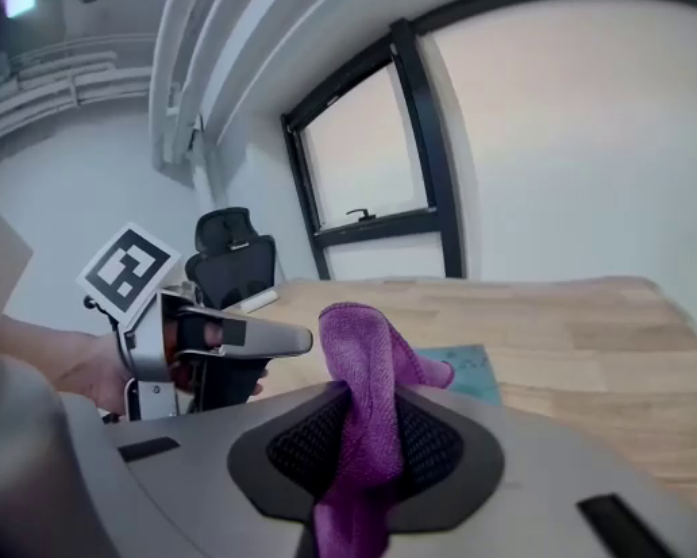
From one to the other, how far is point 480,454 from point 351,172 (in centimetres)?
117.2

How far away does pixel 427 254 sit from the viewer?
2.958 feet

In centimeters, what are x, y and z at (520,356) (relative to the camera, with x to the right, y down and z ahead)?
(22.0, 10.1, 20.1)

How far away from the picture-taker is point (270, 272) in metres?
1.181

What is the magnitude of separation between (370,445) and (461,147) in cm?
92.2

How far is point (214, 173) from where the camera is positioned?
58.63 inches

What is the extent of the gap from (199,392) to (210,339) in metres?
0.070

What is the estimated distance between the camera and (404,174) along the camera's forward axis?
2.787 feet

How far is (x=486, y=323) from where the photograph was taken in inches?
11.35

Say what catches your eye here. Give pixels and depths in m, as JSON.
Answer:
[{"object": "cloth", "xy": [362, 388], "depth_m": 0.095}, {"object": "book", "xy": [474, 369], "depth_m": 0.178}]

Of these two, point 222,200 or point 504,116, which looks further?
point 222,200

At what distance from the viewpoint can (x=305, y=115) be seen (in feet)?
3.361

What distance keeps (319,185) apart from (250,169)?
0.435 meters

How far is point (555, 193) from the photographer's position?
0.467 metres

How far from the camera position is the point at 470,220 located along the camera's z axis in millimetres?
729

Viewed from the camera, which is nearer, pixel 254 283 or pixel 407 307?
pixel 407 307

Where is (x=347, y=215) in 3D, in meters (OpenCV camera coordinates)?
(-0.008, -0.369, 1.162)

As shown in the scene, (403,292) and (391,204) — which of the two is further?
(391,204)
